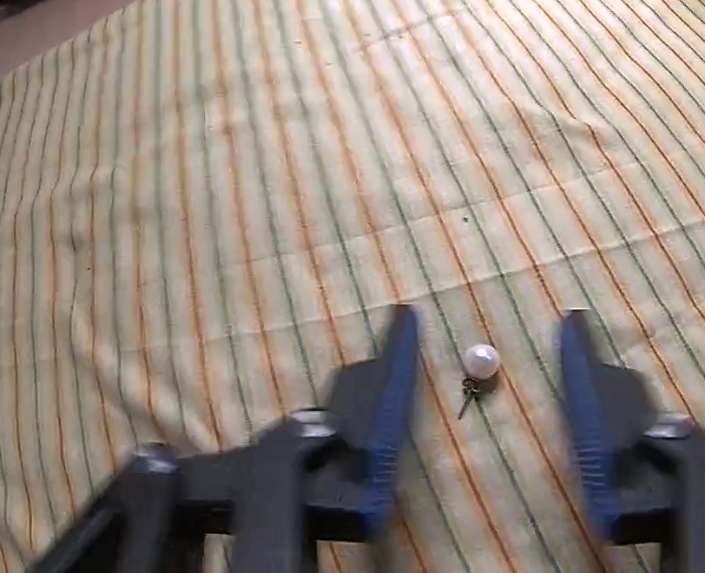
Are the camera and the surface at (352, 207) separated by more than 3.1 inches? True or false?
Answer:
true
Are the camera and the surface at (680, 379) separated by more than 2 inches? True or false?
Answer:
true
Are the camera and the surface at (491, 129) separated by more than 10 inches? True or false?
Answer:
false
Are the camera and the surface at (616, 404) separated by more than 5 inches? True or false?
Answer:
false
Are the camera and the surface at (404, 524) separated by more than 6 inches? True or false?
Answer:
false
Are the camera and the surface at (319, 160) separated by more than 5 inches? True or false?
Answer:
true
